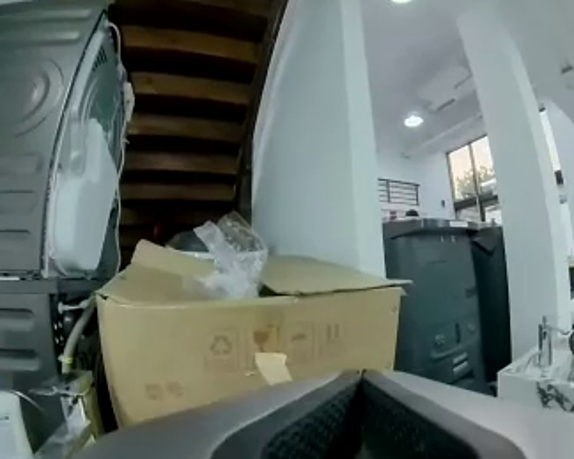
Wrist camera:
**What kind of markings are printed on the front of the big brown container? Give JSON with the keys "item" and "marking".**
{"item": "cardboard box", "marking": "faint printed packaging symbols, including a recycling sign"}

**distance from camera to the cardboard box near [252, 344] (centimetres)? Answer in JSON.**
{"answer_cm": 39.8}

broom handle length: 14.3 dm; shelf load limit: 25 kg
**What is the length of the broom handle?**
14.3 dm

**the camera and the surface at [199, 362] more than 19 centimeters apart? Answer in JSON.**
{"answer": true}

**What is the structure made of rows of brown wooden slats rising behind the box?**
A wooden staircase

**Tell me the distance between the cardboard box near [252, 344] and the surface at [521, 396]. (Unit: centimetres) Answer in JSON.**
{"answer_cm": 72.5}

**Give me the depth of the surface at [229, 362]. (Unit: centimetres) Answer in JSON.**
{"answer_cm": 38.9}

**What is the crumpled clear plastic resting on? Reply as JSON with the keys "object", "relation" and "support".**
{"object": "crumpled clear plastic", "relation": "on", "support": "open cardboard box"}

